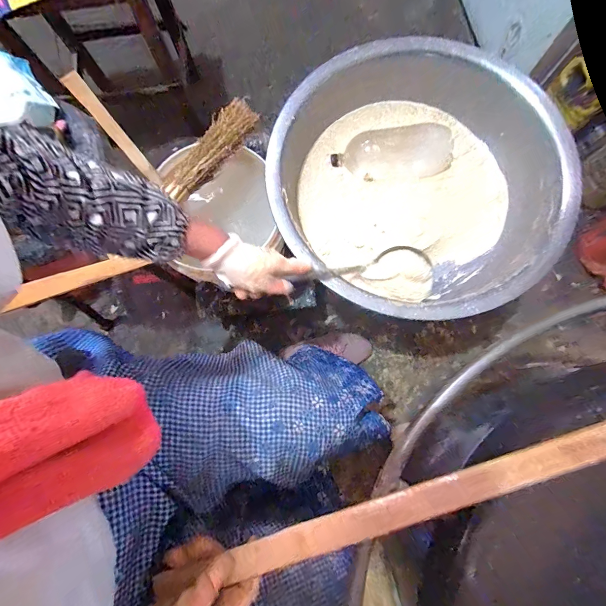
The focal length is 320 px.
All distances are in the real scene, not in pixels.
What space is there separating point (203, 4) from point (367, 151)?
1.199 metres

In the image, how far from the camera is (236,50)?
1354 mm

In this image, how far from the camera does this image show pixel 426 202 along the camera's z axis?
0.685m

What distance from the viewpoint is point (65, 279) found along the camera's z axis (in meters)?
0.433

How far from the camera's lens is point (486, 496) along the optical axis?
304mm

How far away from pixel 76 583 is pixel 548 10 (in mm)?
1658

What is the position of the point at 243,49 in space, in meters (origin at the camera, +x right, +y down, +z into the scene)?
(-0.249, -1.065, 1.351)

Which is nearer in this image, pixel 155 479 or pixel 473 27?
pixel 155 479

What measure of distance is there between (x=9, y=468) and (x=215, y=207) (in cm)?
58.7

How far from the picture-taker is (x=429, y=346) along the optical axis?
2.969 feet

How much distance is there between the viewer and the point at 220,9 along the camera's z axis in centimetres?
129.5

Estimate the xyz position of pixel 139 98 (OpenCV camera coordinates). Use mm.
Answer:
(-558, -697, 1098)

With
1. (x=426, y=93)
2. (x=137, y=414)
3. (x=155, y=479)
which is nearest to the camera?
(x=137, y=414)

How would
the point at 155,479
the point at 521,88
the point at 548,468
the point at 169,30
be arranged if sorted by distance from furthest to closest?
the point at 169,30
the point at 521,88
the point at 155,479
the point at 548,468

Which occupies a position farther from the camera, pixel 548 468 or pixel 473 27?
pixel 473 27

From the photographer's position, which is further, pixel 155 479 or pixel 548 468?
pixel 155 479

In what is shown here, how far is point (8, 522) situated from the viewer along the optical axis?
0.520 feet

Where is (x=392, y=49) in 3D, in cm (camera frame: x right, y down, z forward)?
(17.0, -48.3, 61.4)

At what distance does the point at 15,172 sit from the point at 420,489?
1.482ft

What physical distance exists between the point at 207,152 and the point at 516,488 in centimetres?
61.9

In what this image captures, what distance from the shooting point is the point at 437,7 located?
3.710ft

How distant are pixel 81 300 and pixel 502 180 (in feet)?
3.698

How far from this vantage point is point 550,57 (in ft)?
2.798
